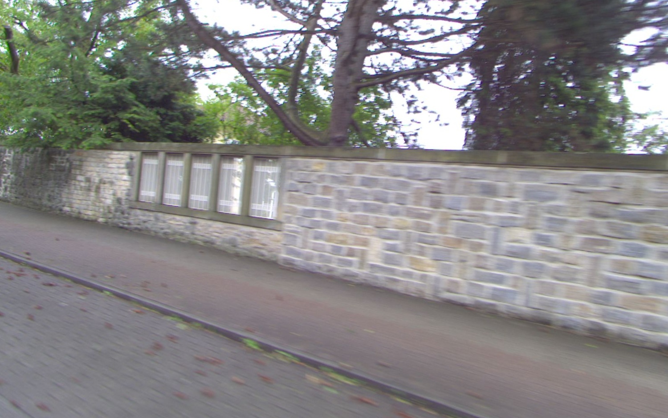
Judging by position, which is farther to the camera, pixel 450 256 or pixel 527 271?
pixel 450 256

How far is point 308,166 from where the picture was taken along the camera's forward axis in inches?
330

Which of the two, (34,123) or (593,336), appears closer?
(593,336)

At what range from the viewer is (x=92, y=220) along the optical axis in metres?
12.3

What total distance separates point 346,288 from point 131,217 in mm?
6800

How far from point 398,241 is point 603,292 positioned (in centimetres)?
302

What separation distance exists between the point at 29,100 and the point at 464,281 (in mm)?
13522

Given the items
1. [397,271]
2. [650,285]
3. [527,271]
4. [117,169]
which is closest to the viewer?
[650,285]

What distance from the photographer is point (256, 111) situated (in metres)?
16.1

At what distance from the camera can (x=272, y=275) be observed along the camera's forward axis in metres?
7.67

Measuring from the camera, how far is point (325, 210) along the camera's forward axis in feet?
26.8

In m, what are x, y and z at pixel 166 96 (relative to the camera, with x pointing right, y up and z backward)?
(-5.20, 3.35, -13.93)

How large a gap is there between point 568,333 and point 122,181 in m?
10.7

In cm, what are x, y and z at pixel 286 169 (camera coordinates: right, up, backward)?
(-94, 74, -871)

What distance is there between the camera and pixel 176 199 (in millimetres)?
10645

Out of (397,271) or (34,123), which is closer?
(397,271)

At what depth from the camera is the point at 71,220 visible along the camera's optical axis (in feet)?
41.7

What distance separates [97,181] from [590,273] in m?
12.0

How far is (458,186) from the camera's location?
6817 millimetres

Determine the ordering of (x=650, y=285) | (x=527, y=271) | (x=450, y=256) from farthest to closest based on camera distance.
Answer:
(x=450, y=256), (x=527, y=271), (x=650, y=285)

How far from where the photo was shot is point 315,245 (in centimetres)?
819

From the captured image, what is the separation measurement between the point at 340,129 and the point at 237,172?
2.50m

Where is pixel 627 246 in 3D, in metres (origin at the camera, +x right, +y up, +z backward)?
(3.80, -0.46, -5.58)
